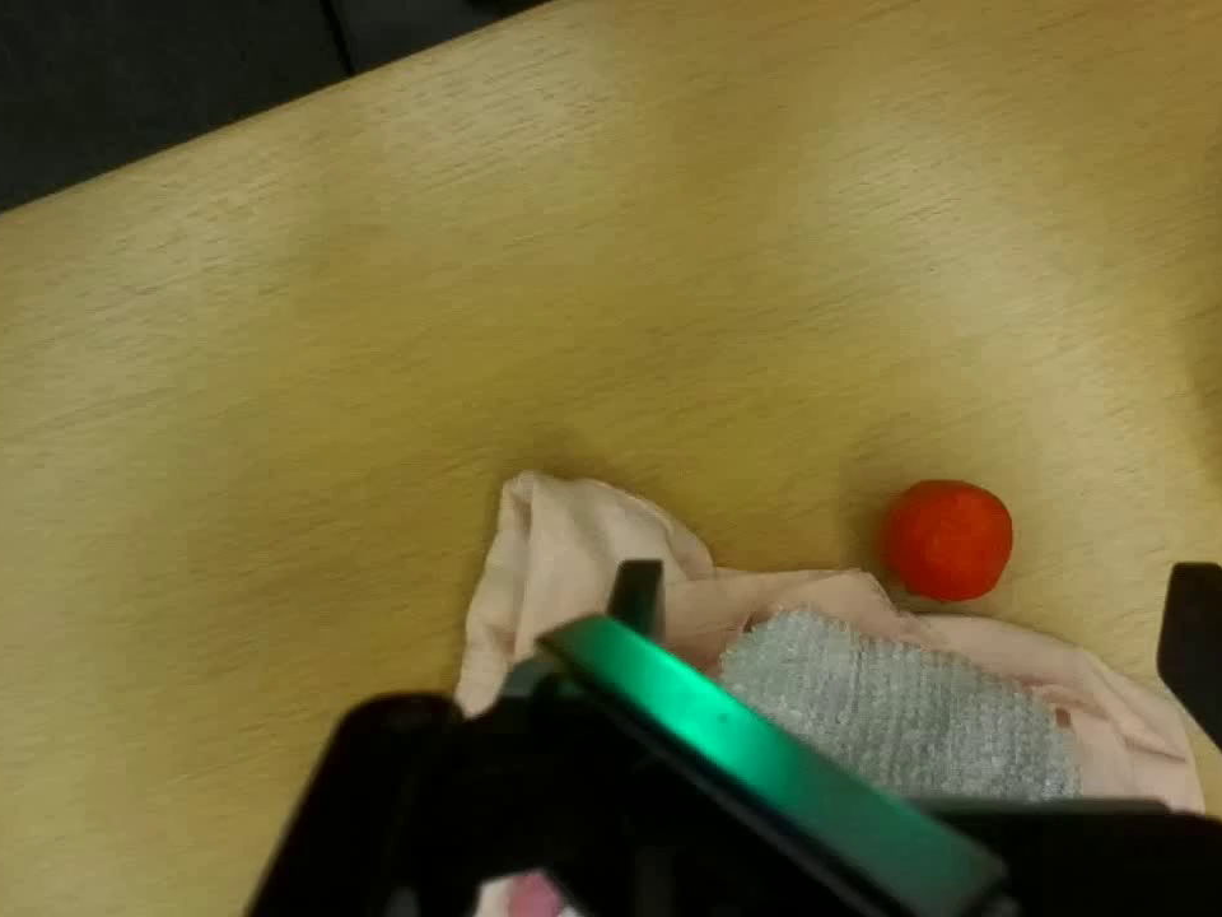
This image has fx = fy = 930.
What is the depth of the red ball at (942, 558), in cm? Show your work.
Actual size ≈ 4.6 cm
Endpoints: (942, 479), (942, 604)
Size in pixels = 604 - 479 = 125 px
Depth = focal length * actual size / size in pixels = 930 * 4.6 / 125 = 34.2 cm
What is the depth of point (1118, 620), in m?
0.377
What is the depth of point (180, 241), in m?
0.353
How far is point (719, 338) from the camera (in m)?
0.363
